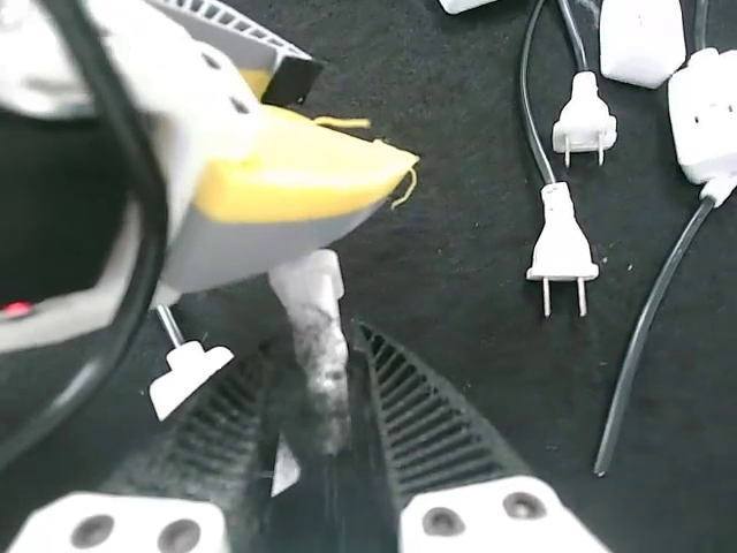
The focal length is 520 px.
Find the depth of the spot at (x=603, y=459). 186 millimeters.
How far from the camera would you say the white plug at (x=314, y=303) is? 120 millimeters.
The spot at (x=722, y=104) — depth? 213 millimeters.
160 millimeters: is the spot at (x=475, y=191) farther than that from the camera? True or false? True.
Report the depth value at the spot at (x=493, y=379). 193 millimeters.
What depth does the camera see the spot at (x=218, y=333) at? 188 millimeters.
